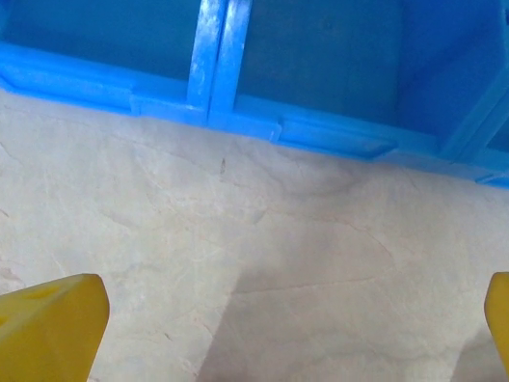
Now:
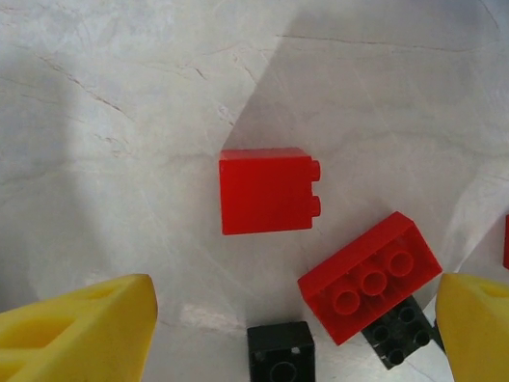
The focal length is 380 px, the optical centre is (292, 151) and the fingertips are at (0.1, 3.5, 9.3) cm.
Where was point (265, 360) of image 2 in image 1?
out of view
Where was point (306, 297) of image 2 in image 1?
out of view
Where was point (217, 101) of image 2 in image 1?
[182, 357]
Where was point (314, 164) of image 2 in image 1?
out of view
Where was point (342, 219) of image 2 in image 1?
out of view
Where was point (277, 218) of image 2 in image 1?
out of view
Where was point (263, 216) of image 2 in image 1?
out of view
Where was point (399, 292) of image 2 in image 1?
out of view
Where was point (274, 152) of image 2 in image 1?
out of view
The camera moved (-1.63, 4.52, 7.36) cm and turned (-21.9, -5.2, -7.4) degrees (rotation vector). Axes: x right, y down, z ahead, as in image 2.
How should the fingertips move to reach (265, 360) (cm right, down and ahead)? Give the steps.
Same point in image 1: out of view, so can't triangulate
Depth by eye ≈ 17.7 cm
Right of the camera = (x - centre x) · depth / focal length = (265 - 292) · 17.7 / 380 = -1.3 cm
Down from the camera = (y - centre y) · depth / focal length = (360 - 151) · 17.7 / 380 = 9.7 cm
From the fingertips = (right, down, depth) - fingertips = (-1.3, 9.7, 17.7) - (0.1, 3.5, 9.3) = (-1.4, 6.2, 8.4) cm
Between the fingers? no
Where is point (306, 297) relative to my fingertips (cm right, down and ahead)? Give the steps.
Same point in image 1: out of view, so can't triangulate
Depth by eye ≈ 17.6 cm
Right of the camera = (x - centre x) · depth / focal length = (306 - 292) · 17.6 / 380 = 0.6 cm
Down from the camera = (y - centre y) · depth / focal length = (297 - 151) · 17.6 / 380 = 6.8 cm
From the fingertips = (right, down, depth) - fingertips = (0.6, 6.8, 17.6) - (0.1, 3.5, 9.3) = (0.5, 3.3, 8.3) cm
Between the fingers? no
